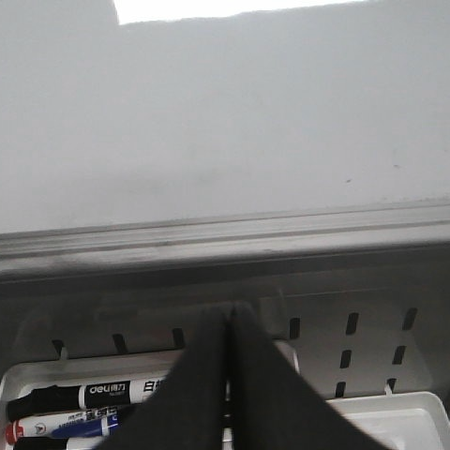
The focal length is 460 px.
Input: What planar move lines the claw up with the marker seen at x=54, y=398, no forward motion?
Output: 113 mm to the left; 148 mm down.
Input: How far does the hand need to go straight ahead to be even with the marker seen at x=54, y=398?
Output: Approx. 144 mm.
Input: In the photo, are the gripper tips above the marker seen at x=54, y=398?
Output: Yes.
